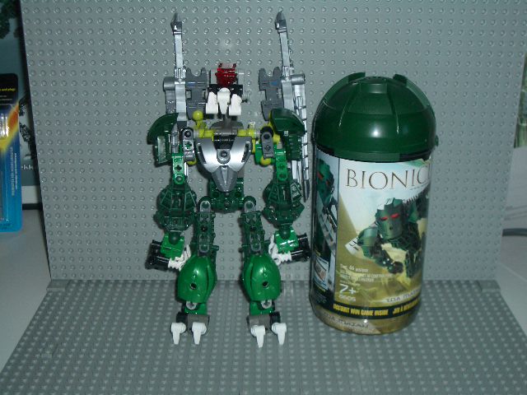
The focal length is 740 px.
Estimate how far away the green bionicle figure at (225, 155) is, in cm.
53.8
